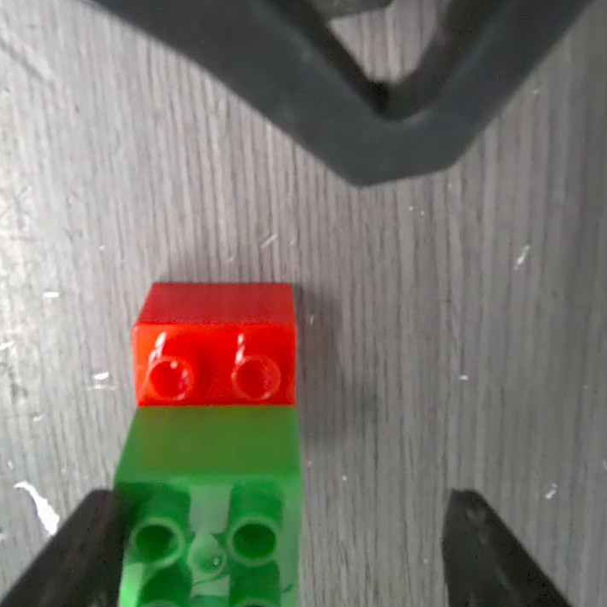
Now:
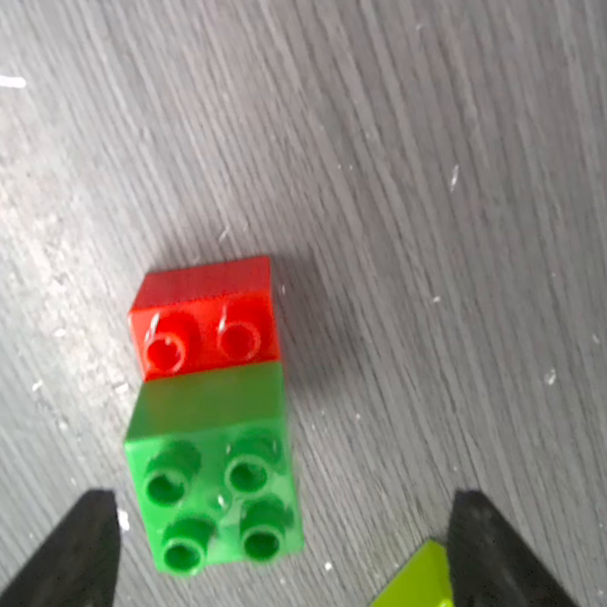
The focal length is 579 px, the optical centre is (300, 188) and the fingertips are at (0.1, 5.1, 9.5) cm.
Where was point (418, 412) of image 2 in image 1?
[407, 491]
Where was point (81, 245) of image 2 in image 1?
[108, 204]
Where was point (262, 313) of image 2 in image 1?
[285, 350]
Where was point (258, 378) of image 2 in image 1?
[273, 424]
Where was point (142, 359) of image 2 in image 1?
[141, 374]
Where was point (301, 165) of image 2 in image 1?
[373, 195]
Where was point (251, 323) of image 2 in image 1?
[273, 359]
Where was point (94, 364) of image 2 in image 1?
[79, 340]
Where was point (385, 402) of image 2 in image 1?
[377, 471]
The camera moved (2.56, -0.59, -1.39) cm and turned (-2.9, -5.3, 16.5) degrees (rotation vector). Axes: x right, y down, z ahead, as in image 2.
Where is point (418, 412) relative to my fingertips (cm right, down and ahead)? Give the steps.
In image 1: (407, 491)
Lens distortion: small
With the camera's turn undone = (407, 491) rotated by (2.9, 5.3, -16.5) degrees = (538, 413)
Shift in x = 538 - 418 = 120 px
Pixels from centre = 538 - 300 = 238 px
Depth = (focal length · move right - pixels from centre · move ahead) / shift = (579 · 2.56 - 238 · (-1.39)) / 120 = (1482.24 - (-330.82)) / 120 = 1813.06 / 120 = 15.1 cm
Right of the camera ≈ 3.1 cm
Down from the camera ≈ 5.4 cm
Offset = (right, down, depth) - fingertips = (3.1, 5.4, 15.1) - (0.1, 5.1, 9.5) = (3.0, 0.3, 5.6) cm
Between the fingers? no
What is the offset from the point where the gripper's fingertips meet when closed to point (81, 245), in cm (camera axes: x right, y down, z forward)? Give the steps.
In image 1: (108, 204)
Lens distortion: small
With the camera's turn undone = (108, 204) rotated by (2.9, 5.3, -16.5) degrees = (173, 220)
Shift in x = 173 - 81 = 92 px
Pixels from centre = 173 - 300 = -127 px
Depth = (focal length · move right - pixels from centre · move ahead) / shift = (579 · 2.56 - (-127) · (-1.39)) / 92 = (1482.24 - 176.53) / 92 = 1305.71 / 92 = 14.2 cm
Right of the camera = (x - centre x) · depth / focal length = (81 - 300) · 14.2 / 579 = -5.4 cm
Down from the camera = (y - centre y) · depth / focal length = (245 - 188) · 14.2 / 579 = 1.4 cm
Offset = (right, down, depth) - fingertips = (-5.4, 1.4, 14.2) - (0.1, 5.1, 9.5) = (-5.5, -3.7, 4.7) cm
Between the fingers? no
